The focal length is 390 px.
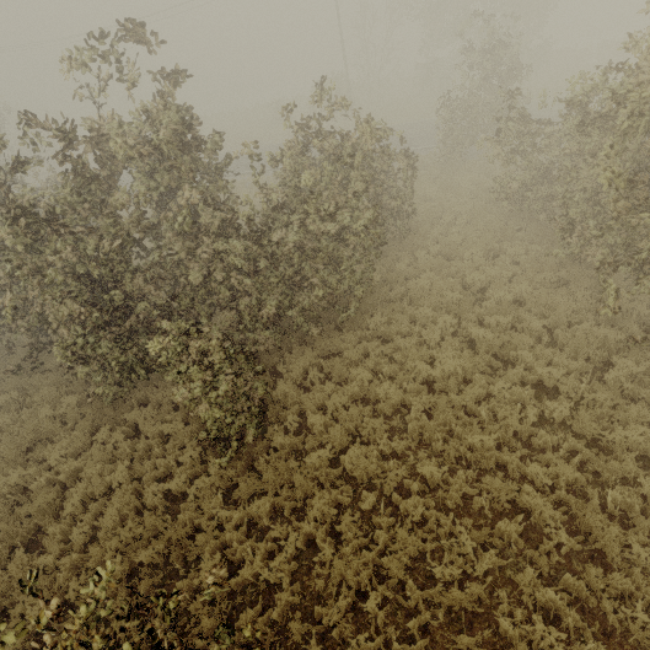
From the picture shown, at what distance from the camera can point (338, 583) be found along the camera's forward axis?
6.35 metres

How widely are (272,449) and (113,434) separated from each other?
4069 mm

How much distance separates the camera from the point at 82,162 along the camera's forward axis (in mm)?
7719

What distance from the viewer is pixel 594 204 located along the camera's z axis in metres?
10.1

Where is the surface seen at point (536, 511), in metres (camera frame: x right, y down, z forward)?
(3.32, 2.93, 6.08)

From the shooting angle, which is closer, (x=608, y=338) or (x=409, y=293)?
(x=608, y=338)

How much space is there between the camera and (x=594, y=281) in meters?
10.1

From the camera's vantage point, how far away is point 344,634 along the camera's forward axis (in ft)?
19.3

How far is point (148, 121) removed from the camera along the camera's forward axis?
7894 mm

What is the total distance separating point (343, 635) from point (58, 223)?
862cm

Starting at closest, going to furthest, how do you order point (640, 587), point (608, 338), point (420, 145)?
point (640, 587)
point (608, 338)
point (420, 145)

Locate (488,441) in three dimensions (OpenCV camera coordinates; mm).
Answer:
(3039, 2157, 7198)

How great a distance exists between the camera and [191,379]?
6.92 meters

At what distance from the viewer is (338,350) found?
1081cm

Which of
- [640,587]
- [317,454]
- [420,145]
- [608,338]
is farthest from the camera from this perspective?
[420,145]

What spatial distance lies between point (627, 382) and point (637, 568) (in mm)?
3762

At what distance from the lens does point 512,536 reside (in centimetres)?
614

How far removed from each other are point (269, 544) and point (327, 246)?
6.57 metres

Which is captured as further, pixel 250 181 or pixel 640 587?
pixel 250 181

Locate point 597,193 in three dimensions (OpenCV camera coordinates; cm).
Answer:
(698, -337, 969)

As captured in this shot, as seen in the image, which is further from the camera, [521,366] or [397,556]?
[521,366]
